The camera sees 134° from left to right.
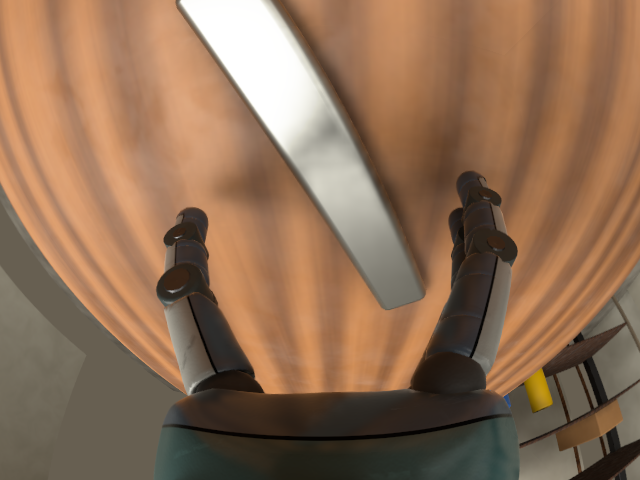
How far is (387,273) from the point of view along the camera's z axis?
0.522ft

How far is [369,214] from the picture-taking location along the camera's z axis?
13.1cm

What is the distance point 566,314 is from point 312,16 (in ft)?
1.255

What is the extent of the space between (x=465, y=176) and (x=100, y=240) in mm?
241

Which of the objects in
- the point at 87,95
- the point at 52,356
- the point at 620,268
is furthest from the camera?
the point at 52,356

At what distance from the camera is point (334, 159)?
113 millimetres

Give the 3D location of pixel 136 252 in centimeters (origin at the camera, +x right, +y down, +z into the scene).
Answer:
(-13.6, 0.9, 17.1)

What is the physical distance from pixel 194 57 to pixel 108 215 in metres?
0.124

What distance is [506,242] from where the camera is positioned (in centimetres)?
6.7

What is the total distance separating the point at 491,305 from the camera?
0.172ft

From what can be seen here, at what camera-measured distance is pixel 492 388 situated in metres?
0.397

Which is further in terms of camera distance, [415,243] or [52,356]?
[52,356]

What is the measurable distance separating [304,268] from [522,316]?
9.17 inches

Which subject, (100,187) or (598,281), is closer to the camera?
(100,187)

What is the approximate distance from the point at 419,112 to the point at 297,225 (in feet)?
0.287

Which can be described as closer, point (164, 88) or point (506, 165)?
point (164, 88)

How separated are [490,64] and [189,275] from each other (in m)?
0.149

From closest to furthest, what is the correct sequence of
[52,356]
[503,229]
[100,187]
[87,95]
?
[503,229] < [87,95] < [100,187] < [52,356]

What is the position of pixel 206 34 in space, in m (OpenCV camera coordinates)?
(-0.043, -0.078, 0.077)

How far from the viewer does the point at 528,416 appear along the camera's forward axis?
1.692m

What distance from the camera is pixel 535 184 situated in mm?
126

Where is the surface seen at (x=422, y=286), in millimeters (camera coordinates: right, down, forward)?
(68, 31, 171)

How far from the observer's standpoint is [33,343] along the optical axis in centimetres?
189.7
